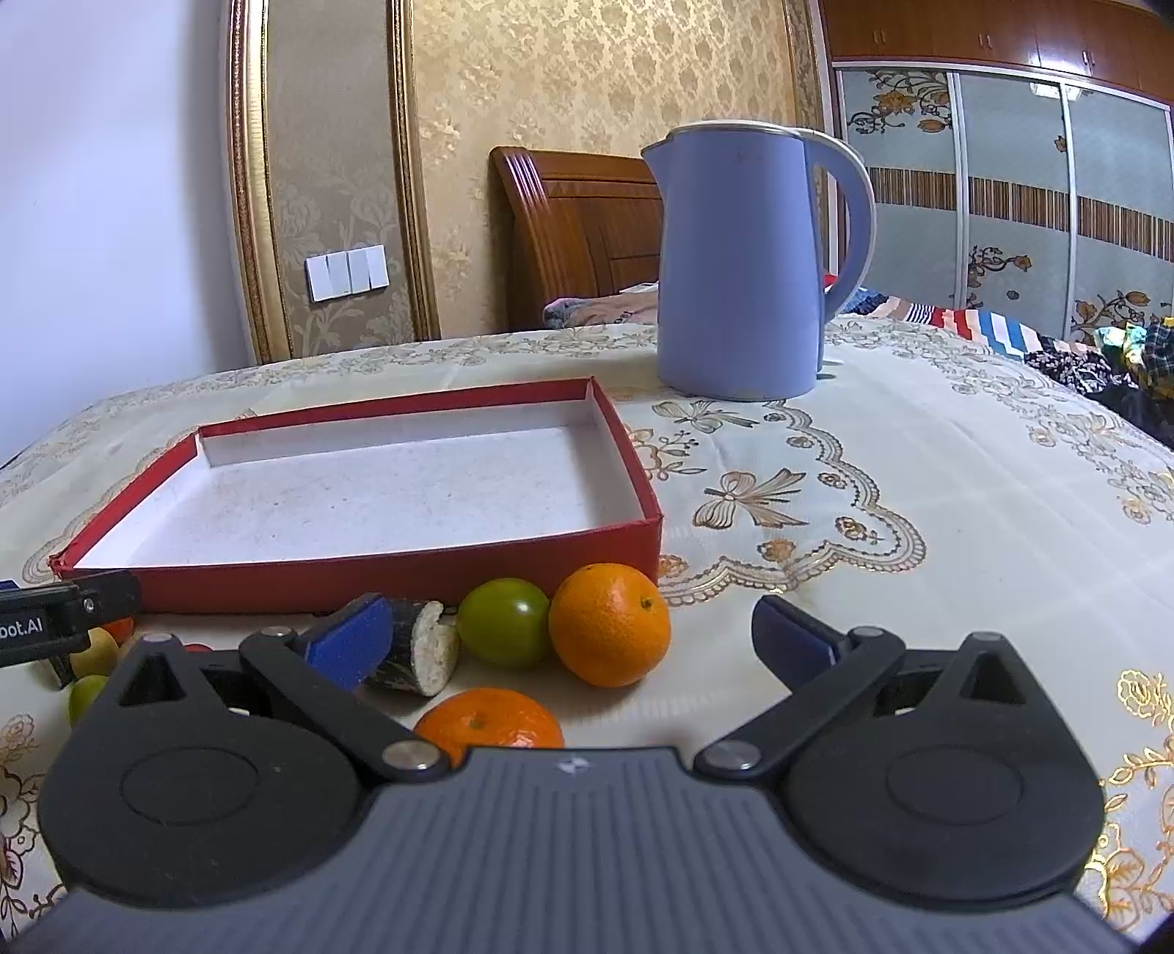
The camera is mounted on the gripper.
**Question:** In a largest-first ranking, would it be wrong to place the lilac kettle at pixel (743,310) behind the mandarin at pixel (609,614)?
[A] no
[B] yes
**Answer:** [B] yes

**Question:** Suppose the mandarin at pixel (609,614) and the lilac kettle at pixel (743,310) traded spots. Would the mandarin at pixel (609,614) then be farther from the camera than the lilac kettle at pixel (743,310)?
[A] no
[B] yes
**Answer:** [B] yes

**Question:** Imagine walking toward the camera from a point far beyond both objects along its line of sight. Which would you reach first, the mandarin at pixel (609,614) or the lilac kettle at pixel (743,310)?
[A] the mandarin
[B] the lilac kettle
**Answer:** [B] the lilac kettle

